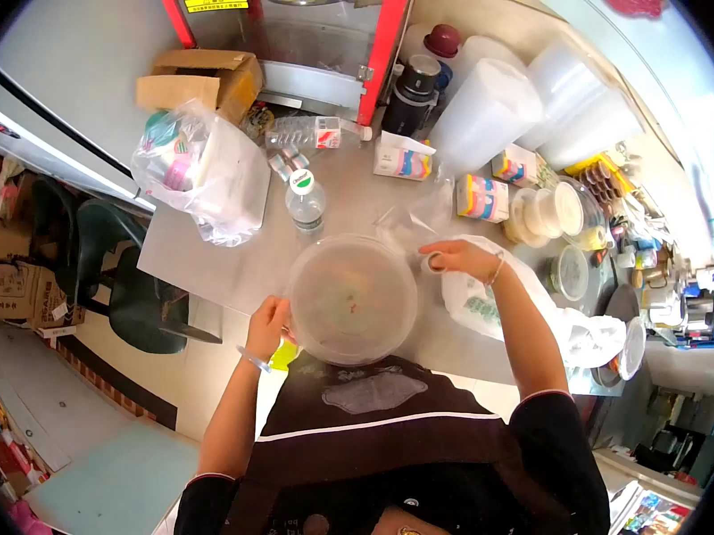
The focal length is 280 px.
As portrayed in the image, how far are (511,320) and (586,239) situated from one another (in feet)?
1.915

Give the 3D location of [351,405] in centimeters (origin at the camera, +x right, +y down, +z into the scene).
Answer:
(-0.5, 14.6, 26.3)

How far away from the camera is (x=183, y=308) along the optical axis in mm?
758

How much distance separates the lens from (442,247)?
1.529 ft

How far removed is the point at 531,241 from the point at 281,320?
1.876 feet

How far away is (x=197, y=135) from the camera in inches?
15.98

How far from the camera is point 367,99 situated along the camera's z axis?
1.559ft

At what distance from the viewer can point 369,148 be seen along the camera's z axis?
0.591 metres

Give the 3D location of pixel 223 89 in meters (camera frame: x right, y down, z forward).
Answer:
(-0.219, -0.298, 0.344)

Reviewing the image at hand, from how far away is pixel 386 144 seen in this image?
516 millimetres

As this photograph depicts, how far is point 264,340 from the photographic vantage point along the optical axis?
406mm

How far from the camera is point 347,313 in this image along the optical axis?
0.465 metres

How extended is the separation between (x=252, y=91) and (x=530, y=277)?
2.276 ft

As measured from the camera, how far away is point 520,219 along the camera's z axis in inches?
21.53

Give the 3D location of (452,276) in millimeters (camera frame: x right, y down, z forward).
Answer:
(184, 18, 507)
